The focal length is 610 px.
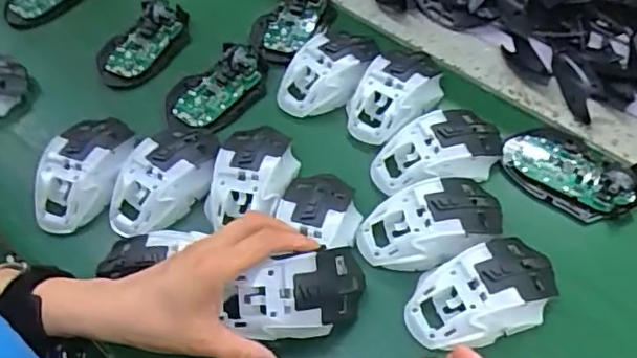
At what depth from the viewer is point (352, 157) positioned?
1.799ft

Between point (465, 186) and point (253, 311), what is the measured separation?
204 millimetres

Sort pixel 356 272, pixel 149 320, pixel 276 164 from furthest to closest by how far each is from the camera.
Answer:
pixel 276 164 > pixel 356 272 > pixel 149 320

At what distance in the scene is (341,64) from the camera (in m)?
0.578

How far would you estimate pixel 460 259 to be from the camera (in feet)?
1.484

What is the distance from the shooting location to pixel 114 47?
2.070ft

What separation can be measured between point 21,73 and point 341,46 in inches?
12.65

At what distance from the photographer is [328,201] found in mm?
484

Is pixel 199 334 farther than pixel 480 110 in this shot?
No

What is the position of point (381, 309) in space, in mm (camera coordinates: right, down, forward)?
(50, 103, 482)

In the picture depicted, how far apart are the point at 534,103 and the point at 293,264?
0.294 metres

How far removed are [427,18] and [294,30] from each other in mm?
141

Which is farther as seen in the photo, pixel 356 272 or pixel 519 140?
pixel 519 140

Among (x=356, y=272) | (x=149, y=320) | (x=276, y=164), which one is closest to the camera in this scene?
(x=149, y=320)

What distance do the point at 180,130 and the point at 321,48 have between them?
0.504 feet

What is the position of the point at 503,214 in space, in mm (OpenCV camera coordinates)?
(148, 28, 486)

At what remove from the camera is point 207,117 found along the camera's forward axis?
57.0cm

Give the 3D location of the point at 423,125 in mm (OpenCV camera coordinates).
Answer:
(91, -46, 524)

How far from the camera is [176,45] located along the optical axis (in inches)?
24.70

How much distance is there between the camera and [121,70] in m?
0.615

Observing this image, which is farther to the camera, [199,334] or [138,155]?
[138,155]

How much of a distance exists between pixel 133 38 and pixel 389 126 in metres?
0.292

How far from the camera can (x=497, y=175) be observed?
1.730ft
